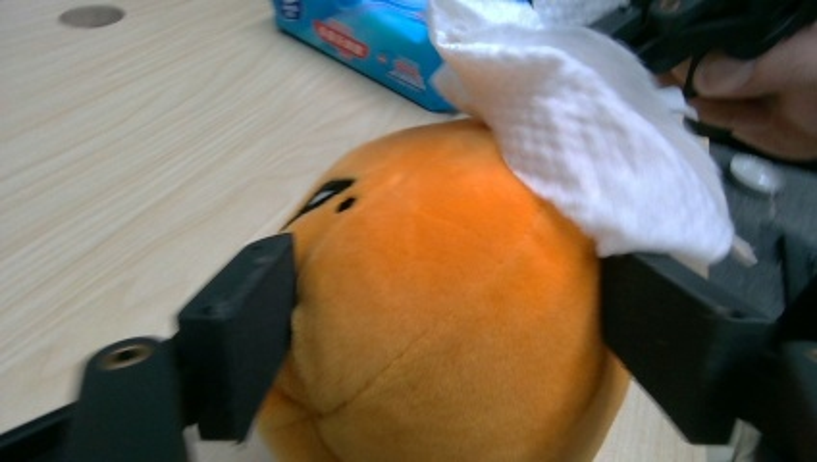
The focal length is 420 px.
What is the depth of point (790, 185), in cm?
129.9
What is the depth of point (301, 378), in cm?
8.4
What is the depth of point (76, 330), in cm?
17.6
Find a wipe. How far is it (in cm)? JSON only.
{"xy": [600, 149], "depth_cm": 9.7}
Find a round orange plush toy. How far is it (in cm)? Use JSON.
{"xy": [451, 364], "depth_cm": 7.7}
